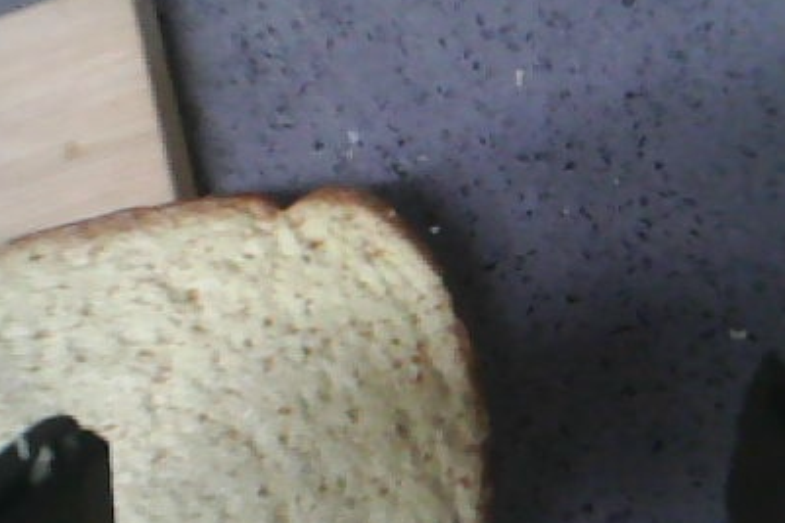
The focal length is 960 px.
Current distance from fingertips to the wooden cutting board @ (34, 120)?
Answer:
6.5 in
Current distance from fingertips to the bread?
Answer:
3.5 in
